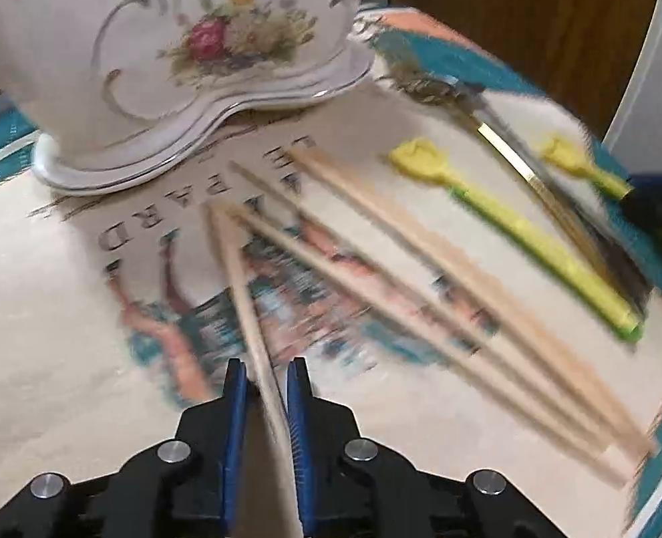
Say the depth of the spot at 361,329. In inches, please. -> 5.5
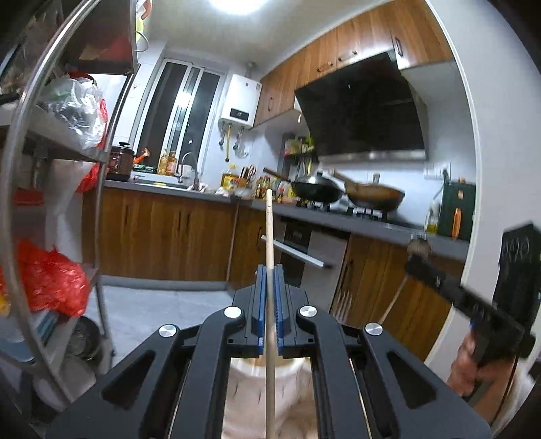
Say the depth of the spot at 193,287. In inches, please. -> 60.3
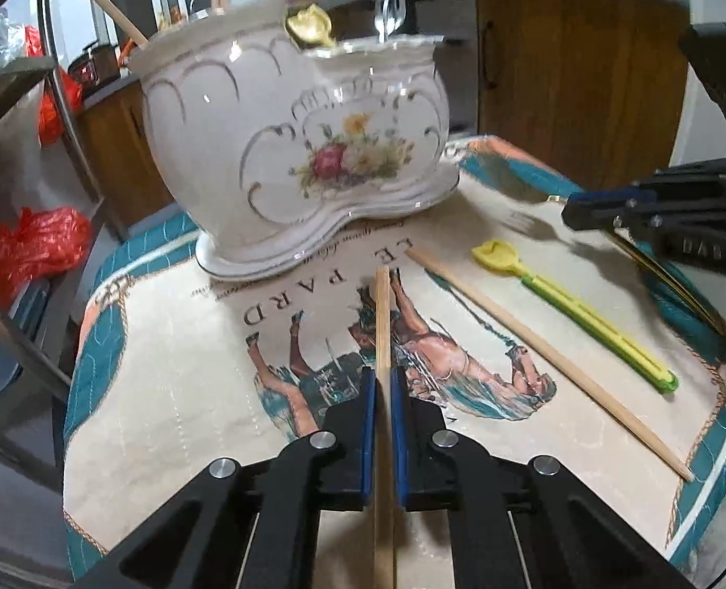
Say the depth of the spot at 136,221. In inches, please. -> 50.2
